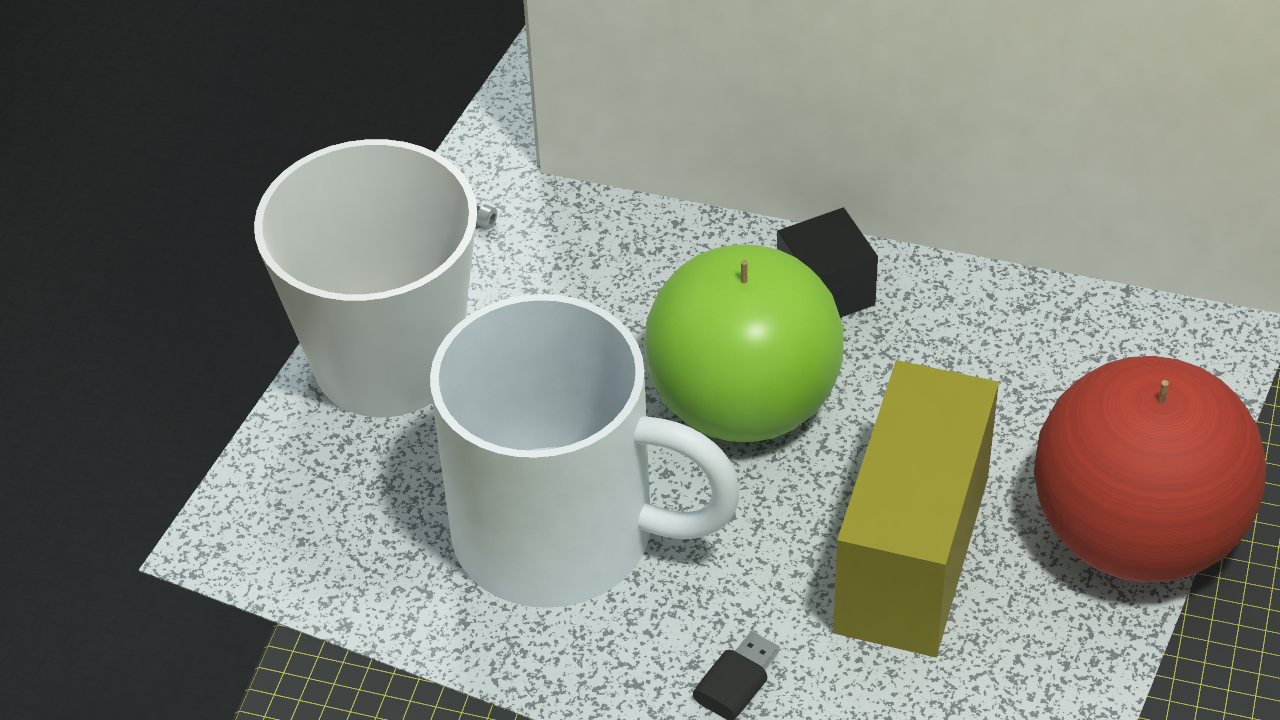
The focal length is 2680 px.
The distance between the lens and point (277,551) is 100.2 centimetres.
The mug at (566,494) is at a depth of 93.2 centimetres.
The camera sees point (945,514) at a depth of 93.3 centimetres.
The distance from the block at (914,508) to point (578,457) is 12.0 centimetres.
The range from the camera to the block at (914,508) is 93.6 centimetres.
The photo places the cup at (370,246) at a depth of 105.6 centimetres.
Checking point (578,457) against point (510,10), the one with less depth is point (578,457).
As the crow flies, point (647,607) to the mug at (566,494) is 7.1 centimetres.
